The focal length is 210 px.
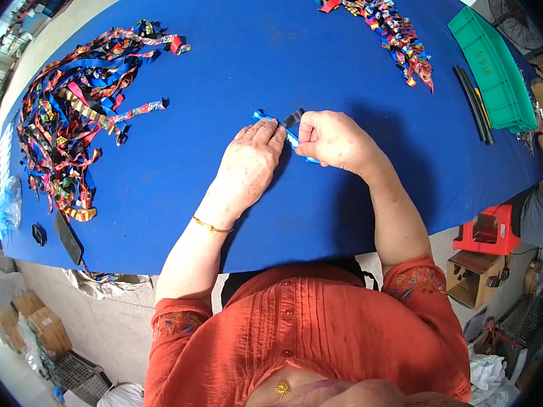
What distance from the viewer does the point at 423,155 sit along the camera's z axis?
1.078 feet

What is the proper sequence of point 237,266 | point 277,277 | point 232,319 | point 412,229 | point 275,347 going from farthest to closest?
1. point 277,277
2. point 237,266
3. point 412,229
4. point 232,319
5. point 275,347

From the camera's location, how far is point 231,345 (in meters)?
0.201

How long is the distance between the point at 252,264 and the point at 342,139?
25.6 cm

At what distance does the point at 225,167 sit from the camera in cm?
27.7

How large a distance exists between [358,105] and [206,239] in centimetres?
35.1

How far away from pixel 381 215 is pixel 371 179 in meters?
0.069

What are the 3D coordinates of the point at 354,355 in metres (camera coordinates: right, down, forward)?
(0.091, 0.165, 0.168)

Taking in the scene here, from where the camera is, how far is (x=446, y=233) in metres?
1.064

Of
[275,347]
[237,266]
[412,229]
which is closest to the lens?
[275,347]

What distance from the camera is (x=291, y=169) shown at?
346 mm

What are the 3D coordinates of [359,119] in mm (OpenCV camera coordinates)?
(164, -153, 338)

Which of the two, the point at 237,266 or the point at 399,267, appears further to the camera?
the point at 237,266

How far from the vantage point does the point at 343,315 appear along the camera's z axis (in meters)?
0.219

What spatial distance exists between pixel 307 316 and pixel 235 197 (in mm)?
185

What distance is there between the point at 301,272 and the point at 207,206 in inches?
10.09

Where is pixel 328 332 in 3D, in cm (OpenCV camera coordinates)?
(6.9, 15.4, 20.9)

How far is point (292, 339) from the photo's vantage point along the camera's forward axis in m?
0.220

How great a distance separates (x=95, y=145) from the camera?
0.356 meters

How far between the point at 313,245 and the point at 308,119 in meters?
0.209

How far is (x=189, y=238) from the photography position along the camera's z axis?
0.292 meters

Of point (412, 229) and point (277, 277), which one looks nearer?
point (412, 229)

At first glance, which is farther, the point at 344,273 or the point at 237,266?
the point at 344,273
